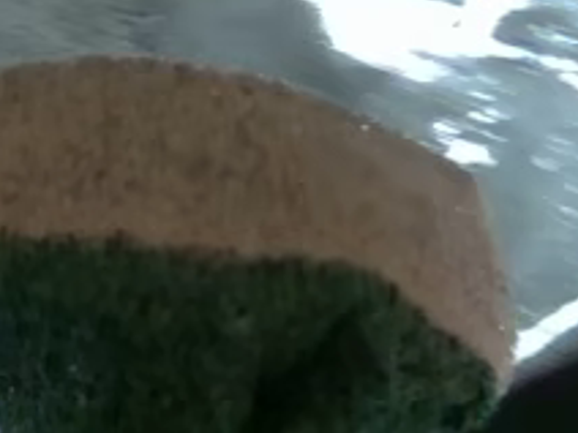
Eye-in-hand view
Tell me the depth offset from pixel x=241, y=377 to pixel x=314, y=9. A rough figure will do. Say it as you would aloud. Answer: Eight centimetres.
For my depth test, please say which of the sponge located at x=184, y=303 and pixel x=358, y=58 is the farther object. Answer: Pixel x=358, y=58.
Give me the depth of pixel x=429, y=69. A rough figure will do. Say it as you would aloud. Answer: Fifteen centimetres.
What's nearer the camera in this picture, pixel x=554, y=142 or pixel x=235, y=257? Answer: Pixel x=235, y=257.
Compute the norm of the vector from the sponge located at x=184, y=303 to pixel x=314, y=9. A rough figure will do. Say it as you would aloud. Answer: Nine centimetres.
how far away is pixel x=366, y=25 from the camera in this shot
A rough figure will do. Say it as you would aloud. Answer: Fifteen centimetres.
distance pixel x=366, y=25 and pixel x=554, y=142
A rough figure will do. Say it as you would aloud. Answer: Four centimetres.
